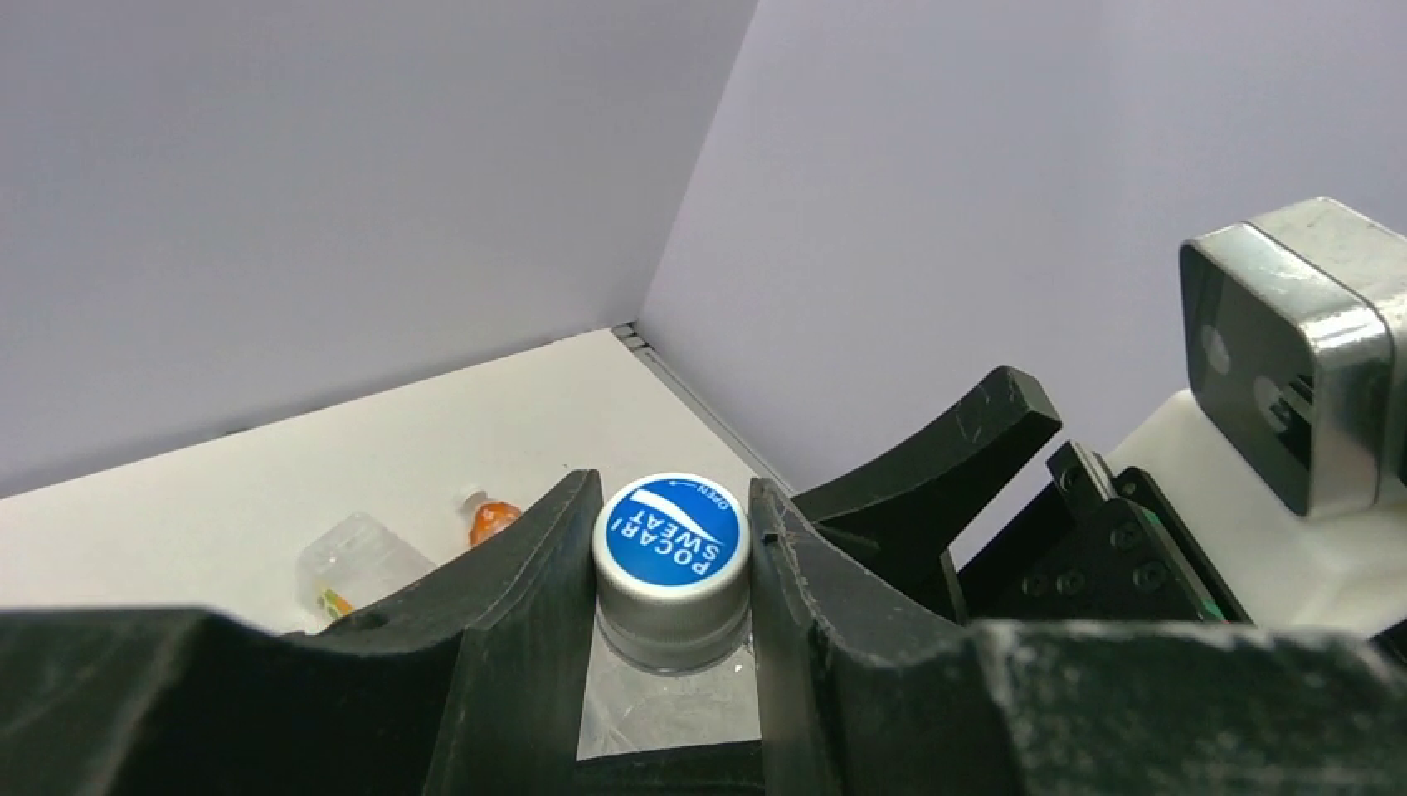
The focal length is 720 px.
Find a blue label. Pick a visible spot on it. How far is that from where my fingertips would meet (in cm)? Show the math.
Where the fingertips would meet: at (674, 488), depth ≈ 14.9 cm
Blue label: at (671, 523), depth ≈ 12.9 cm
Forward = object depth - fingertip depth = 12.9 - 14.9 = -2.0 cm
Right of the fingertips ≈ 0.0 cm
Down from the fingertips ≈ 0.4 cm
Straight-line distance = √(forward² + right² + down²) = √((-2.0)² + 0.0² + 0.4²) = 2.0 cm
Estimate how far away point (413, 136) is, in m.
0.70
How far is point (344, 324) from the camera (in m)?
0.80
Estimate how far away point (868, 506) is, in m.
0.17
